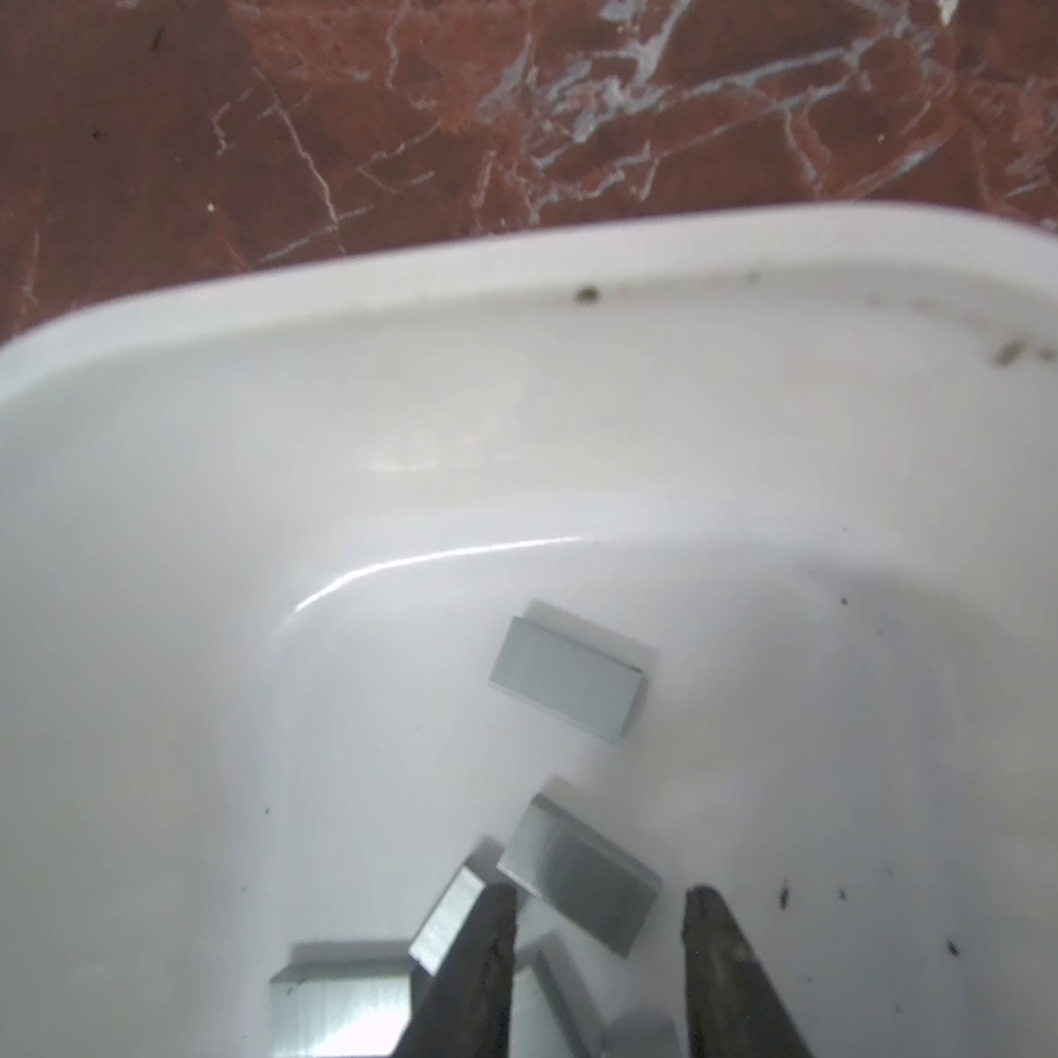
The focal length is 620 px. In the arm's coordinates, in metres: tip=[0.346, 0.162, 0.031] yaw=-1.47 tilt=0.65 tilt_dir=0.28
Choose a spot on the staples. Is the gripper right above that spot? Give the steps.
Staples: at (579, 871)
Where the gripper would land: (595, 885)
Gap right in the image: about -0.003 m
Gap up in the image: about 0.001 m
Image right, in the arm's axes = (cos(yaw), sin(yaw)) = (cos(-1.47), sin(-1.47)) = (0.101, -0.995)
Image up, in the arm's axes = (-sin(yaw), cos(yaw)) = (0.995, 0.101)
Move = gap right * image right + gap up * image up = -0.003 * (0.101, -0.995) + 0.001 * (0.995, 0.101) = (0.001, 0.003) m
Goal = tip + move = (0.346, 0.162) + (0.001, 0.003) = (0.347, 0.165) m
Length of the move = sqrt(0.001^2 + 0.003^2) = 0.003 m
Lined up (within 0.02 m)? 0.003 < 0.02, so yes
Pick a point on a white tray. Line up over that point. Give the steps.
White tray: at (302, 317)
Where the gripper would land: (595, 885)
Gap right in the image: about -0.022 m
Gap up in the image: about 0.068 m
Image right, in the arm's axes = (cos(yaw), sin(yaw)) = (cos(-1.47), sin(-1.47)) = (0.101, -0.995)
Image up, in the arm's axes = (-sin(yaw), cos(yaw)) = (0.995, 0.101)
Move = gap right * image right + gap up * image up = -0.022 * (0.101, -0.995) + 0.068 * (0.995, 0.101) = (0.065, 0.029) m
Goal = tip + move = (0.346, 0.162) + (0.065, 0.029) = (0.411, 0.191) m
Length of the move = sqrt(0.065^2 + 0.029^2) = 0.071 m
Lined up before the move (within 0.02 m)? 0.071 >= 0.02, so no
